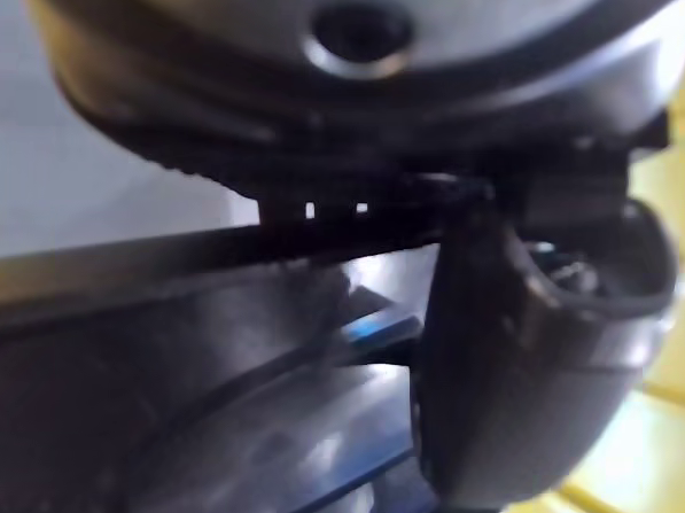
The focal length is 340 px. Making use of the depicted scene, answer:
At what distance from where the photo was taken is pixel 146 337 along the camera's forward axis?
0.07 metres

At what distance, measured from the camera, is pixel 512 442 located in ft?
0.19

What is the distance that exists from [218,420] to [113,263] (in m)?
0.04

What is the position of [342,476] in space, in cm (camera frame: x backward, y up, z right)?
(-10.2, -6.8, 0.0)

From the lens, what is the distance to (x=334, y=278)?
7.5cm

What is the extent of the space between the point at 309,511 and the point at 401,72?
0.11 metres

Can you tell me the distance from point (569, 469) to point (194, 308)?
0.08 meters

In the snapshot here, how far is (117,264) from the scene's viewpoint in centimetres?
6.5

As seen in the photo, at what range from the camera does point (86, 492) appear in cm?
6.9

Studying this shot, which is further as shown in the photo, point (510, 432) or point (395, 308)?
point (395, 308)

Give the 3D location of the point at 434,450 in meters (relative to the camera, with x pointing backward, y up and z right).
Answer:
(-0.071, -0.042, 0.020)

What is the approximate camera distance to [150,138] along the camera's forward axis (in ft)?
0.19

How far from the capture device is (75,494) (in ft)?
0.22

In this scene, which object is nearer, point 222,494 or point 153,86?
point 153,86

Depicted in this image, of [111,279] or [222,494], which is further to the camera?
[222,494]

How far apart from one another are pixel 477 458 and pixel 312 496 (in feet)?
0.19

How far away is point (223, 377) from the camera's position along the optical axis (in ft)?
0.24

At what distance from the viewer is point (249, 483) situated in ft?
0.29

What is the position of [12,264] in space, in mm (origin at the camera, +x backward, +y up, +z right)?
(-62, -1, -56)

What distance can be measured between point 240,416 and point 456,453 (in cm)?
5.0

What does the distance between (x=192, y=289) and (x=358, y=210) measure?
0.04m
